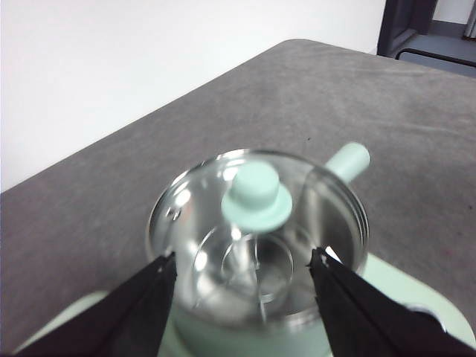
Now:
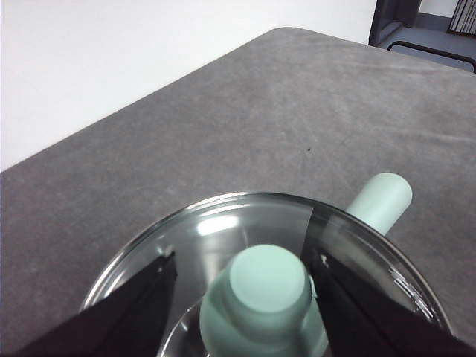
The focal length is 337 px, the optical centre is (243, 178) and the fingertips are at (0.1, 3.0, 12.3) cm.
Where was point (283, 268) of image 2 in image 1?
[266, 176]
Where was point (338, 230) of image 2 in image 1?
[310, 174]
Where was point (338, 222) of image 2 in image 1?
[310, 167]
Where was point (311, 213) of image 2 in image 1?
[294, 163]
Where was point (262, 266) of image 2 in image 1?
[255, 176]
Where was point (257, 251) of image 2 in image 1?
[250, 167]
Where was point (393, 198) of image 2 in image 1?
[354, 159]
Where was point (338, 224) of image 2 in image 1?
[310, 169]
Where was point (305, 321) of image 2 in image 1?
[277, 198]
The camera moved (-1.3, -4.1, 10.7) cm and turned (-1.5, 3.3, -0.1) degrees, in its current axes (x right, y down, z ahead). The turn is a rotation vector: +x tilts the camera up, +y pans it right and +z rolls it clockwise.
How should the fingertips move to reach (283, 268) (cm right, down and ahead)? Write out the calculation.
In image 1: (266, 176)
Lens distortion: small
With the camera's turn undone = (266, 176) rotated by (1.5, -3.3, 0.1) degrees = (247, 167)
Shift in y = 167 - 268 = -101 px
Pixels from centre = 167 - 178 = -11 px
Depth = (focal length · move down - pixels from centre · move ahead) / shift = (337 · (-4.1) - (-11) · 10.7) / (-101) = (-1381.7 - (-117.7)) / (-101) = -1264 / (-101) = 12.5 cm
Right of the camera = (x - centre x) · depth / focal length = (283 - 243) · 12.5 / 337 = 1.5 cm
Down from the camera = (y - centre y) · depth / focal length = (268 - 178) · 12.5 / 337 = 3.3 cm
Offset = (right, down, depth) - fingertips = (1.5, 3.3, 12.5) - (0.1, 3.0, 12.3) = (1.4, 0.3, 0.2) cm
Would the fingertips close on that exact spot? yes
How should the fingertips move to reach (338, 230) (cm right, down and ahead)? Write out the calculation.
In image 1: (310, 174)
Lens distortion: small
With the camera's turn undone = (310, 174) rotated by (1.5, -3.3, 0.1) degrees = (290, 165)
Shift in y = 165 - 230 = -65 px
Pixels from centre = 165 - 178 = -13 px
Depth = (focal length · move down - pixels from centre · move ahead) / shift = (337 · (-4.1) - (-13) · 10.7) / (-65) = (-1381.7 - (-139.1)) / (-65) = -1242.6 / (-65) = 19.1 cm
Right of the camera = (x - centre x) · depth / focal length = (338 - 243) · 19.1 / 337 = 5.4 cm
Down from the camera = (y - centre y) · depth / focal length = (230 - 178) · 19.1 / 337 = 2.9 cm
Offset = (right, down, depth) - fingertips = (5.4, 2.9, 19.1) - (0.1, 3.0, 12.3) = (5.3, -0.1, 6.8) cm
Would the fingertips close on that exact spot? no
